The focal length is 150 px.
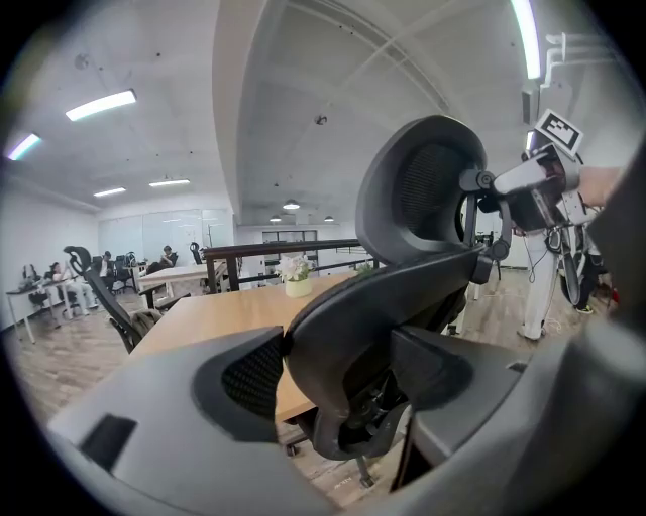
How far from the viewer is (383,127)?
2.479 m

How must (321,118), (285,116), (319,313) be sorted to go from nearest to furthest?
(319,313), (321,118), (285,116)

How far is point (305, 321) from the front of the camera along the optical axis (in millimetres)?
72

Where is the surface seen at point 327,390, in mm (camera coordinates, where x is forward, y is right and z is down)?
(84, -1, 93)

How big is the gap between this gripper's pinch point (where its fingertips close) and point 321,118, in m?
2.597

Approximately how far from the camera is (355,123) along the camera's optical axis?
7.849ft

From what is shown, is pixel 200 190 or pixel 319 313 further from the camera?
pixel 200 190

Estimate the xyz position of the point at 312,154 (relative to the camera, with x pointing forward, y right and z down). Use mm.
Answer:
(3343, -423, -2492)

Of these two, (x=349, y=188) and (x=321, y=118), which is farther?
(x=349, y=188)

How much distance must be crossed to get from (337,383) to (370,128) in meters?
3.739

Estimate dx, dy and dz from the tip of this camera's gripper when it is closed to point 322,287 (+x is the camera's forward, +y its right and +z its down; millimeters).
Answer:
(694, -46, 121)

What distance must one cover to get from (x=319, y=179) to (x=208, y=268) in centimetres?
466.6

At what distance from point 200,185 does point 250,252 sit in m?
4.520

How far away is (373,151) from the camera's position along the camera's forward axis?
3342 millimetres

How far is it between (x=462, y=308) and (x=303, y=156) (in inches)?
163.85

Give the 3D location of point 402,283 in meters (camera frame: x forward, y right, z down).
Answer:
(0.078, 0.040, 0.016)

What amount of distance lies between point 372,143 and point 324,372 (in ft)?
13.513

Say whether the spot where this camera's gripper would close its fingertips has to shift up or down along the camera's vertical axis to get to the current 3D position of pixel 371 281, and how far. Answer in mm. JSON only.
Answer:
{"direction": "up", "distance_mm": 40}

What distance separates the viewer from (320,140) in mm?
2869

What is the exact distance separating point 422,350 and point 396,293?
0.107 feet

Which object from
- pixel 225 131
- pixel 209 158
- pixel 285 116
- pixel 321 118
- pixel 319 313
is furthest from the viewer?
pixel 209 158

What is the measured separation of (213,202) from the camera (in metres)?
3.752

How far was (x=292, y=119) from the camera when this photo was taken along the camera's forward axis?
2176mm

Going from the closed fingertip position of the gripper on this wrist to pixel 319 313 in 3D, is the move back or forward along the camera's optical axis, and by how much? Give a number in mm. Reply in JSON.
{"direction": "back", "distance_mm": 38}

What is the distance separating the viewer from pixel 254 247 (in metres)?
1.008

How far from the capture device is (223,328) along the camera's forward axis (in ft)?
1.295

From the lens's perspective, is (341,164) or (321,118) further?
(341,164)
